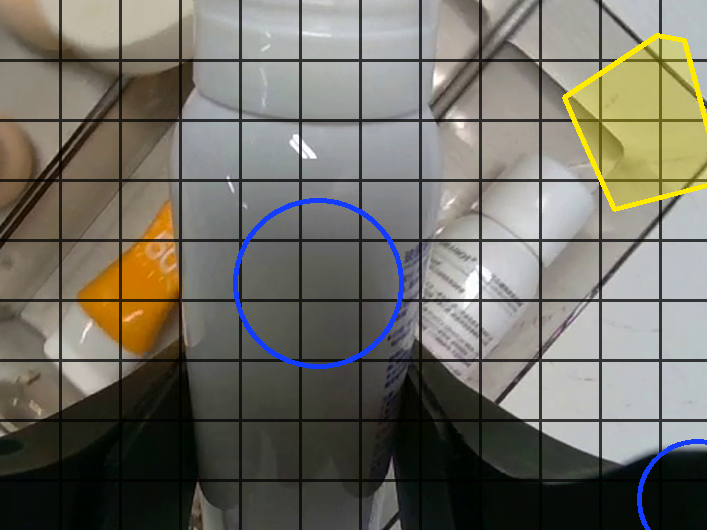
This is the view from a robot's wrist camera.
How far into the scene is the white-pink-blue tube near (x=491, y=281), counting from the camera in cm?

Around 20.9 centimeters.

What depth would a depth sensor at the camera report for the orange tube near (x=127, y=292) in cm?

The orange tube near (x=127, y=292) sits about 21.2 centimeters away.

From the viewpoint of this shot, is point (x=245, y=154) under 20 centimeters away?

Yes.

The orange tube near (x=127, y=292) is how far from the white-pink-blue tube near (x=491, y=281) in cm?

Straight line: 13.1 centimeters.

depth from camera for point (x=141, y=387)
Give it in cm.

10.1 centimeters, roughly.

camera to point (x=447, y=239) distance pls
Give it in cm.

I'd say 21.9 centimeters.

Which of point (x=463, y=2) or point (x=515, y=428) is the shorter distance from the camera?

Point (x=515, y=428), I think.

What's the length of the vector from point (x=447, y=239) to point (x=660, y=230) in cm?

~10.6 centimeters

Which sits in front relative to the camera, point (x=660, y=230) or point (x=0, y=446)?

Point (x=0, y=446).

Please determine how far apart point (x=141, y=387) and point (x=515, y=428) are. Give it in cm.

Just about 6.2 centimeters.

